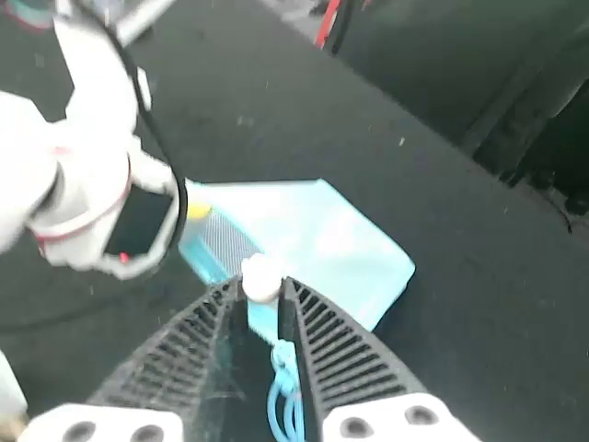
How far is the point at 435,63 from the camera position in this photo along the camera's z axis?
83.8 cm

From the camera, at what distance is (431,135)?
19.70 inches

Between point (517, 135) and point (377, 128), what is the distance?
2.002 feet

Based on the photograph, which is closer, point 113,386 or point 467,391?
point 113,386

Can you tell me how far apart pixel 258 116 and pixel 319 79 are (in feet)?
0.362

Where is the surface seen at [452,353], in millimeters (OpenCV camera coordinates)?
(135, 114, 347)

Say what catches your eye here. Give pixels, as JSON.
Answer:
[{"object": "white stick", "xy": [261, 274]}, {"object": "pouch", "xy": [313, 244]}]

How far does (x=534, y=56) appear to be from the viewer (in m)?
0.755

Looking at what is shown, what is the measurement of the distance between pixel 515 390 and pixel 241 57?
44.9 cm

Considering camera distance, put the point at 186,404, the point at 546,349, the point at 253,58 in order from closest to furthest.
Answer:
the point at 186,404 → the point at 546,349 → the point at 253,58

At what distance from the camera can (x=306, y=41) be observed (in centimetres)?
56.0

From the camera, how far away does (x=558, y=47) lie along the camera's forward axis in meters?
0.729

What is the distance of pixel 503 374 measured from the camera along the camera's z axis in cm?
34.5

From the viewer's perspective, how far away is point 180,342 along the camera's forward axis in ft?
0.314

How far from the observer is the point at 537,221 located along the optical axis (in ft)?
1.490

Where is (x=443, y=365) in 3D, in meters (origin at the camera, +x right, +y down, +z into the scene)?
(0.125, 0.121, 0.339)

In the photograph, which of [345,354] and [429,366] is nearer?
[345,354]

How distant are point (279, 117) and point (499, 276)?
0.278 metres
